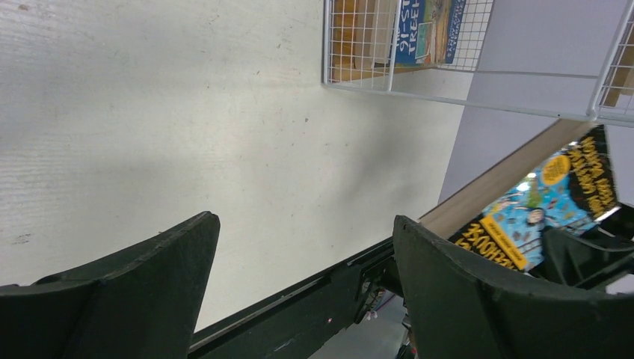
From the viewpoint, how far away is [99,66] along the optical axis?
198 millimetres

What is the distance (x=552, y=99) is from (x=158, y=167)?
806mm

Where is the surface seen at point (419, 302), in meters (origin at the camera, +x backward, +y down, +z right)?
(-0.108, 0.040, 0.035)

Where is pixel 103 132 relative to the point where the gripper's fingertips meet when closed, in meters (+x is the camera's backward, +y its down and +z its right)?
(-0.062, -0.051, -0.134)

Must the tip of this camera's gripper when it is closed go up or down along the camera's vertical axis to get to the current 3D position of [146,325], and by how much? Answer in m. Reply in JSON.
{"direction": "down", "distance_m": 0.022}

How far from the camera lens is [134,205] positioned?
24.1cm

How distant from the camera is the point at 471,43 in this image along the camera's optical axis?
676 mm

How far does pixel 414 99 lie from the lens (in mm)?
555

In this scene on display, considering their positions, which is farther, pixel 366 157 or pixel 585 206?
pixel 366 157

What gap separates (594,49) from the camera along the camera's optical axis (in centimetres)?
65.2

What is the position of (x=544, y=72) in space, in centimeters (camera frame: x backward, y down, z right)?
(-70.7, -24.6, 50.7)

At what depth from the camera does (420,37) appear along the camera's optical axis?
1.236 feet

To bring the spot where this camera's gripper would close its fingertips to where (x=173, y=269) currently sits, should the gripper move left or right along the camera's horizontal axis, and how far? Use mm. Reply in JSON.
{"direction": "left", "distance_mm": 40}

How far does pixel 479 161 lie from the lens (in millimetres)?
802

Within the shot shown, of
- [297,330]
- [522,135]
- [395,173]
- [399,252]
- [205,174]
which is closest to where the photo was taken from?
[399,252]

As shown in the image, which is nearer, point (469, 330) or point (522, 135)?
point (469, 330)

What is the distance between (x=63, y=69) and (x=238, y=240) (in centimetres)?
20.7

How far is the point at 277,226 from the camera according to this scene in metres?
0.376

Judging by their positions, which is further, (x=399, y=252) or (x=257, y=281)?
(x=257, y=281)

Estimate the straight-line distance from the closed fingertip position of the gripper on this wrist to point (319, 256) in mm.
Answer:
333

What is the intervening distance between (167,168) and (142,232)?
0.178 ft

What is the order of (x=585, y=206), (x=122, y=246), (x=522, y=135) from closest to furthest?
(x=122, y=246) < (x=585, y=206) < (x=522, y=135)

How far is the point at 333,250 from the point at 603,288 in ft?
1.085

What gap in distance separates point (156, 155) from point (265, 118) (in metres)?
0.108

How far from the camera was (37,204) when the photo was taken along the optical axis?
196mm

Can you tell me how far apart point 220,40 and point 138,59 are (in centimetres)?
6.6

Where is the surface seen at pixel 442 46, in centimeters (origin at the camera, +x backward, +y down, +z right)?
(-43.2, -18.4, 17.1)
